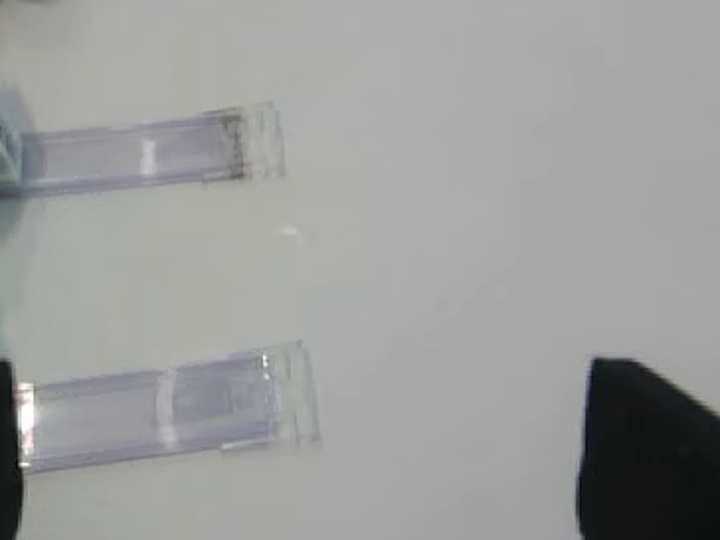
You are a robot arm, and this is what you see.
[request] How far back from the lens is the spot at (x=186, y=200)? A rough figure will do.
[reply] Approximately 424 mm.
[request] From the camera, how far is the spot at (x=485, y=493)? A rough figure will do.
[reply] I'd say 360 mm.
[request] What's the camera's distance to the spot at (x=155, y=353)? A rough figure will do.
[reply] 384 mm or so.
